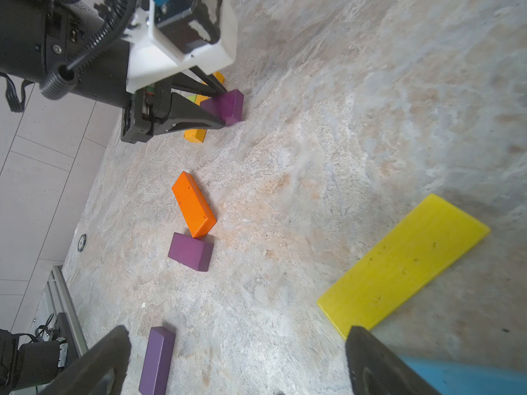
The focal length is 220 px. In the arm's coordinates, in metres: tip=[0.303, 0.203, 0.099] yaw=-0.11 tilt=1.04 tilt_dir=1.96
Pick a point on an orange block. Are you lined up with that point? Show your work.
Orange block: at (199, 217)
Spot straight below the gripper: (318, 325)
Error right in the picture: about -0.115 m
Error up in the picture: about 0.097 m
Picture right, in the arm's axes = (cos(yaw), sin(yaw)) = (cos(-0.11), sin(-0.11)) = (0.994, -0.110)
Picture up, in the arm's axes = (-sin(yaw), cos(yaw)) = (0.110, 0.994)
Move = error right * picture right + error up * picture up = -0.115 * (0.994, -0.110) + 0.097 * (0.110, 0.994) = (-0.104, 0.109) m
Target = tip + move = (0.303, 0.203) + (-0.104, 0.109) = (0.199, 0.312) m
Length of the move = sqrt((-0.104)^2 + 0.109^2) = 0.151 m
Lined up (within 0.02 m)? 0.151 >= 0.02, so no
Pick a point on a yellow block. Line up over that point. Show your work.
Yellow block: at (438, 231)
Spot straight below the gripper: (318, 325)
Error right in the picture: about 0.077 m
Error up in the picture: about 0.047 m
Picture right, in the arm's axes = (cos(yaw), sin(yaw)) = (cos(-0.11), sin(-0.11)) = (0.994, -0.110)
Picture up, in the arm's axes = (-sin(yaw), cos(yaw)) = (0.110, 0.994)
Move = error right * picture right + error up * picture up = 0.077 * (0.994, -0.110) + 0.047 * (0.110, 0.994) = (0.082, 0.038) m
Target = tip + move = (0.303, 0.203) + (0.082, 0.038) = (0.385, 0.241) m
Length of the move = sqrt(0.082^2 + 0.038^2) = 0.090 m
Lined up to begin with (within 0.02 m)? 0.090 >= 0.02, so no
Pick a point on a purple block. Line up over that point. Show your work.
Purple block: at (155, 369)
Spot straight below the gripper: (318, 325)
Error right in the picture: about -0.175 m
Error up in the picture: about -0.046 m
Picture right, in the arm's axes = (cos(yaw), sin(yaw)) = (cos(-0.11), sin(-0.11)) = (0.994, -0.110)
Picture up, in the arm's axes = (-sin(yaw), cos(yaw)) = (0.110, 0.994)
Move = error right * picture right + error up * picture up = -0.175 * (0.994, -0.110) + (-0.046) * (0.110, 0.994) = (-0.179, -0.026) m
Target = tip + move = (0.303, 0.203) + (-0.179, -0.026) = (0.124, 0.177) m
Length of the move = sqrt((-0.179)^2 + (-0.026)^2) = 0.181 m
Lined up to begin with (within 0.02 m)? 0.181 >= 0.02, so no
